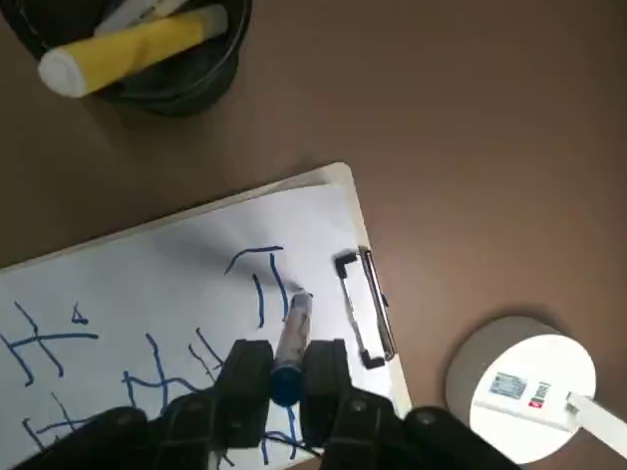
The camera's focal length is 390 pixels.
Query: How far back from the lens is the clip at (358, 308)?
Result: 28.9 centimeters
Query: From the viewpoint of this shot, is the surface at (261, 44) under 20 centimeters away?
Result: no
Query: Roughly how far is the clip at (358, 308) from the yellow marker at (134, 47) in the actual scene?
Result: 21.5 centimeters
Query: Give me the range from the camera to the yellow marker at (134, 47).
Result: 15.3 centimeters
